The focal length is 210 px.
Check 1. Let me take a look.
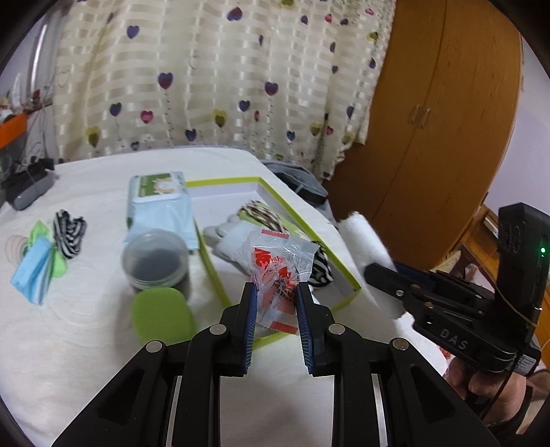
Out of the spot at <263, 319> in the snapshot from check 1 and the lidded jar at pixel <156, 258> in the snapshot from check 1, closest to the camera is the spot at <263, 319> in the snapshot from check 1.
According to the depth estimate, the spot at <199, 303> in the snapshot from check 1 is 21 cm from the camera.
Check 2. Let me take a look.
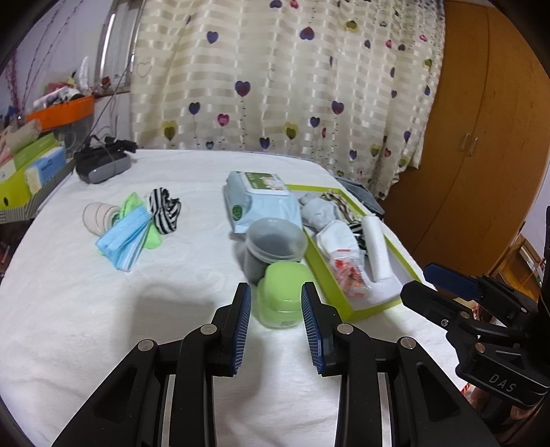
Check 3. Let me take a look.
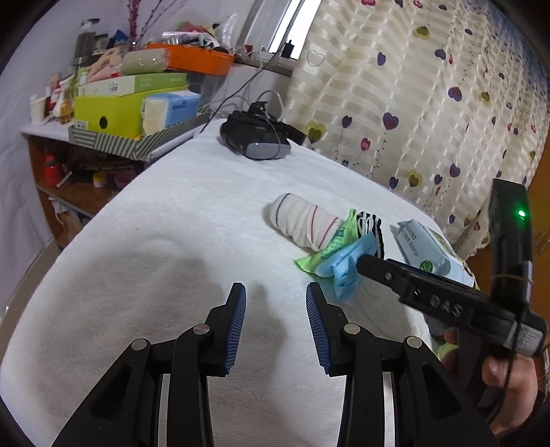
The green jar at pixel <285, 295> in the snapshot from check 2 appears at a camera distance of 18 cm.
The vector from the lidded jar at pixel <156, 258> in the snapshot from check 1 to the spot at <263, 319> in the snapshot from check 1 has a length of 12 cm.
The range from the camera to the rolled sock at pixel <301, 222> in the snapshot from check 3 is 22 cm.
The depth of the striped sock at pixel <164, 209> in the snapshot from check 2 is 28 cm.
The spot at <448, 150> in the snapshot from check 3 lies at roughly 58 cm from the camera.
